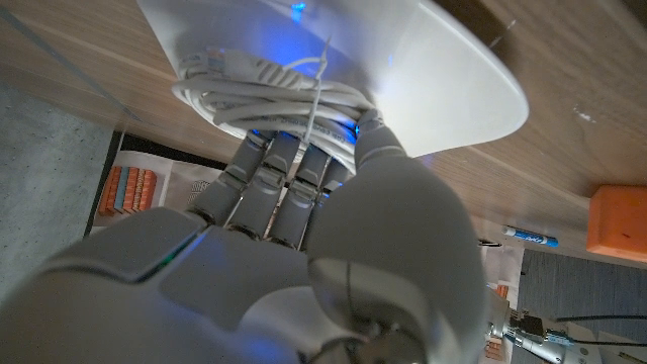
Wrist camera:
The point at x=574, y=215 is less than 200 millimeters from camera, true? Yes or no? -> no
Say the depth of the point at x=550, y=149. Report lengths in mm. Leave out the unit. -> 174
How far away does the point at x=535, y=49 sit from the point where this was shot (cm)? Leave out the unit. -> 10.1
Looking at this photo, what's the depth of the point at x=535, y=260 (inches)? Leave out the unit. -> 66.5
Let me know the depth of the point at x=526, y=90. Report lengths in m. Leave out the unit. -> 0.126
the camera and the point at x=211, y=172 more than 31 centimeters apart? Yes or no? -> yes
